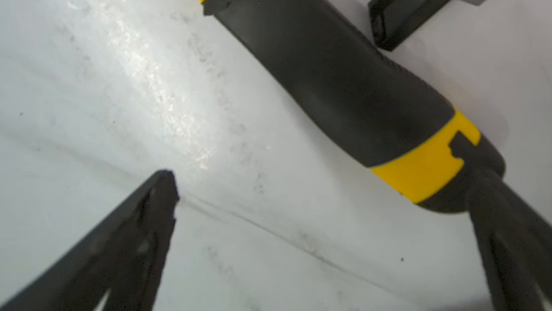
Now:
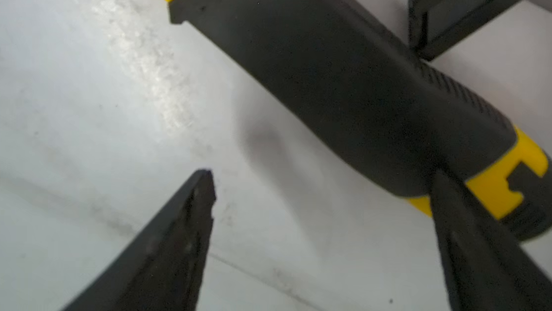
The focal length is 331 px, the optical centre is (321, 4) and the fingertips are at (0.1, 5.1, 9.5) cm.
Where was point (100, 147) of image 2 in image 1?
[161, 130]
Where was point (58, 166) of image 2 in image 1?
[129, 148]
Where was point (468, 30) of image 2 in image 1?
[416, 24]
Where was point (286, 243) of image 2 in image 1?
[308, 207]
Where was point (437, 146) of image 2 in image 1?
[392, 120]
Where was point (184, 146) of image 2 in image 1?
[223, 126]
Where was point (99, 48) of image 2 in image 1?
[160, 52]
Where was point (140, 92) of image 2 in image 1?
[190, 84]
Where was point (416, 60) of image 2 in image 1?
[376, 50]
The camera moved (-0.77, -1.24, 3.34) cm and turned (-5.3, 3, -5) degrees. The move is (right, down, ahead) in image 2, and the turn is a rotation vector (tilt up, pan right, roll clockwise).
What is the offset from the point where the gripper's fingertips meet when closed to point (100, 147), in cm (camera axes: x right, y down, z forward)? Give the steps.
Match in image 1: (161, 130)
Lens distortion: small
Without the rotation = (161, 130) rotated by (5.3, -3, 5) degrees = (135, 84)
Shift in y = 84 - 147 = -63 px
Pixels from centre = 84 - 4 = 80 px
Depth = (focal length * move down - pixels from centre * move ahead) / shift = (331 * (-1.24) - 80 * 3.34) / (-63) = (-410.44 - 267.2) / (-63) = -677.64 / (-63) = 10.8 cm
Right of the camera ~ -7.2 cm
Down from the camera ~ 4.3 cm
Offset = (right, down, depth) - fingertips = (-7.2, 4.3, 10.8) - (0.1, 5.1, 9.5) = (-7.3, -0.8, 1.3) cm
Would closing now pinch that exact spot? no
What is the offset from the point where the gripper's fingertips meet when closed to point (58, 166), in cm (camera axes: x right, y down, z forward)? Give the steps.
Match in image 1: (129, 148)
Lens distortion: small
Without the rotation = (129, 148) rotated by (5.3, -3, 5) degrees = (101, 99)
Shift in y = 99 - 166 = -67 px
Pixels from centre = 99 - 4 = 95 px
Depth = (focal length * move down - pixels from centre * move ahead) / shift = (331 * (-1.24) - 95 * 3.34) / (-67) = (-410.44 - 317.3) / (-67) = -727.74 / (-67) = 10.9 cm
Right of the camera ~ -8.7 cm
Down from the camera ~ 5.0 cm
Offset = (right, down, depth) - fingertips = (-8.7, 5.0, 10.9) - (0.1, 5.1, 9.5) = (-8.8, -0.1, 1.4) cm
Would closing now pinch that exact spot? no
